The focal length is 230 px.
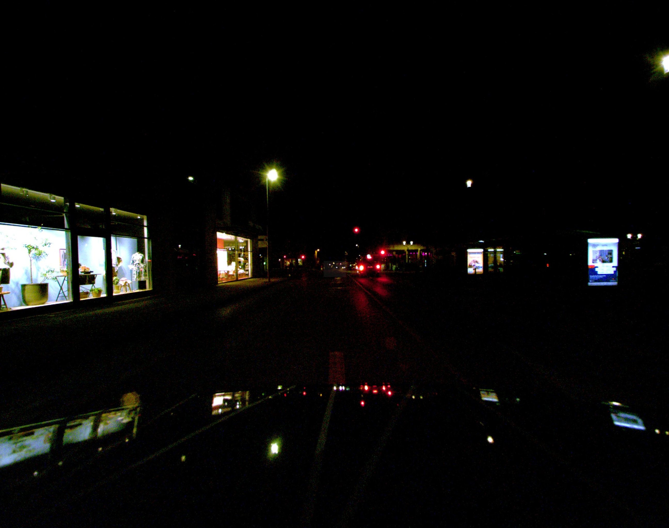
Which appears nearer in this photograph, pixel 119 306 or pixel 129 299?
pixel 119 306

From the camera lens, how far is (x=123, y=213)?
898cm

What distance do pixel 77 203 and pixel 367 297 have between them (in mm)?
10689

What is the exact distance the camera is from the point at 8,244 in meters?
6.45

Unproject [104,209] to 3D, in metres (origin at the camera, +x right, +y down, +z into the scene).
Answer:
(-8.19, -2.01, 8.32)

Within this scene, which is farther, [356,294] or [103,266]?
[356,294]

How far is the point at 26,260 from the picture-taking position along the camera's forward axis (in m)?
6.88

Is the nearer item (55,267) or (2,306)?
(2,306)

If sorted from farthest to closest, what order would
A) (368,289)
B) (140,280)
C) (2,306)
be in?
(368,289), (140,280), (2,306)

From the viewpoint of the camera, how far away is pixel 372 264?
72.8ft

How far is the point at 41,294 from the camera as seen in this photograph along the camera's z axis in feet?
22.1

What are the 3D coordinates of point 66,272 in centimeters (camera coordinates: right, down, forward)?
(-825, 20, 719)

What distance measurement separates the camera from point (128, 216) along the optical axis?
1009cm

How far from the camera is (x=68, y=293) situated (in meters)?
7.88

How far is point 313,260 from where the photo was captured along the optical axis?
62.6m

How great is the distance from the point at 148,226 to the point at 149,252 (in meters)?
1.15

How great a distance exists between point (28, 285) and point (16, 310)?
0.75 m

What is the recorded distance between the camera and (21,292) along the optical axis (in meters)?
6.44

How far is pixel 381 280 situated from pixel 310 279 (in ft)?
23.9

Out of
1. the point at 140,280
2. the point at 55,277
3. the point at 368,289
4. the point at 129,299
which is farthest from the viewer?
the point at 368,289

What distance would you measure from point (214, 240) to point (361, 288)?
9.92 m

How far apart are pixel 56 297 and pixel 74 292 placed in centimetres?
87

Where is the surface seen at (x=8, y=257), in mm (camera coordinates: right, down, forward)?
(-8943, -256, 6421)
